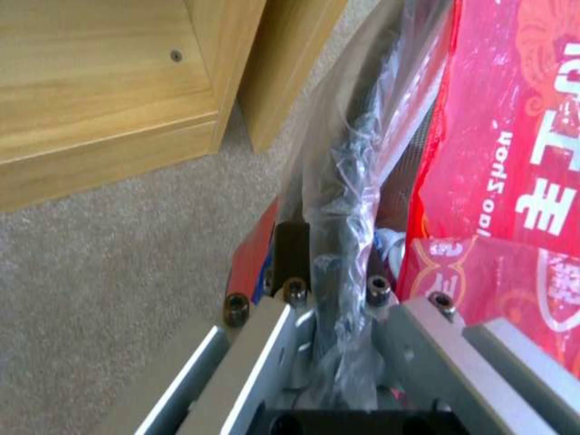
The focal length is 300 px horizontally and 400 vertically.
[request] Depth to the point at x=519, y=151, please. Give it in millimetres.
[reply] About 110 mm.
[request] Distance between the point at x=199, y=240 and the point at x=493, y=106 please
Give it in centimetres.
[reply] About 36.9 cm.
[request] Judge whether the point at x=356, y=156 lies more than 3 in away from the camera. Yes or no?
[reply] Yes.
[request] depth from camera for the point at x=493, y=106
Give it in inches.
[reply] About 4.4 in.
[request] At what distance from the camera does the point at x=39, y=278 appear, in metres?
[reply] About 0.331 m.
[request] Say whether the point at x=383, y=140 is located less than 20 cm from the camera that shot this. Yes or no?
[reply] Yes.
